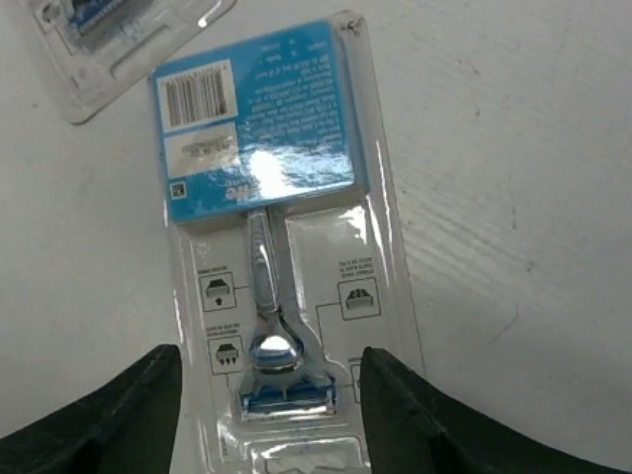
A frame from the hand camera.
Edge to edge, the barcode @ x=197, y=96 spans three centimetres.
From the image, the width of the blue printed card @ x=252, y=113 is estimated at eight centimetres.
A string stretched from the blister pack @ x=291, y=272 to the blue printed card @ x=252, y=113 would measure seven centimetres.
